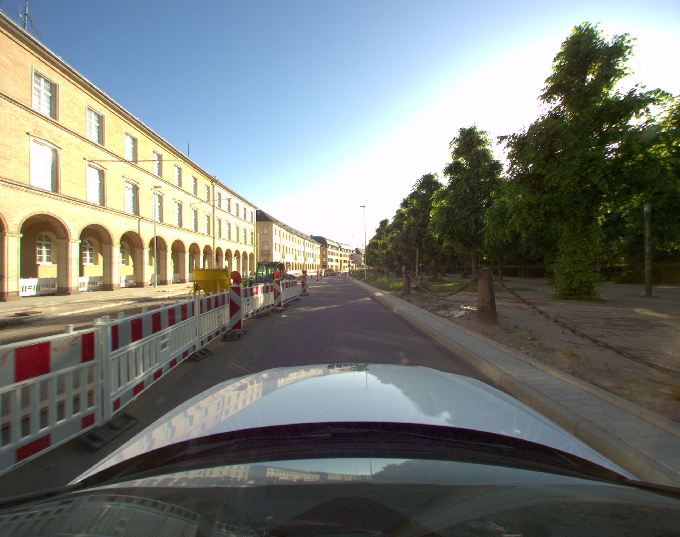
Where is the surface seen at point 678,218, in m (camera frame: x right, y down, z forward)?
(15.57, -2.22, 11.85)

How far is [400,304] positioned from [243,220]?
41.3 metres

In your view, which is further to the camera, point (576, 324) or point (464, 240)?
point (464, 240)

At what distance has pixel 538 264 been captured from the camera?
3641cm

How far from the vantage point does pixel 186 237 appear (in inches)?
1112

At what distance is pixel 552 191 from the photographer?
35.6 ft

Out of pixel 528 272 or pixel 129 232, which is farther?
pixel 528 272

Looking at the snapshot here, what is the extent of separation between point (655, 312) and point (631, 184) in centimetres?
493

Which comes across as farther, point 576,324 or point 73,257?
point 73,257

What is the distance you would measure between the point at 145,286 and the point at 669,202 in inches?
1313

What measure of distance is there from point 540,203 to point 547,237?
377 inches

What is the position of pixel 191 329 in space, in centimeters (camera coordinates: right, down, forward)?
(-263, 106, 436)

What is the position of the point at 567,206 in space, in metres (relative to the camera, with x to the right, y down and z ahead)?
(8.46, -2.27, 9.66)

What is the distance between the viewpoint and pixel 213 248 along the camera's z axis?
34321 mm

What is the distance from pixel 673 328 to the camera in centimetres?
505

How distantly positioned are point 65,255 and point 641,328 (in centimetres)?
2529

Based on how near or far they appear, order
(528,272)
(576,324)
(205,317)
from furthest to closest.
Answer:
(528,272) → (576,324) → (205,317)

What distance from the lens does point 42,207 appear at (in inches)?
556

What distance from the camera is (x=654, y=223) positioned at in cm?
1226

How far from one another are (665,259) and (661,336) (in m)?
29.1

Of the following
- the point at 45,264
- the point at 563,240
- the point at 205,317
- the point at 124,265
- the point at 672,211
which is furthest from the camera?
the point at 124,265

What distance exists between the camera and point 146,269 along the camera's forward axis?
22.1 m

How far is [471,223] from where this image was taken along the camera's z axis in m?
15.5
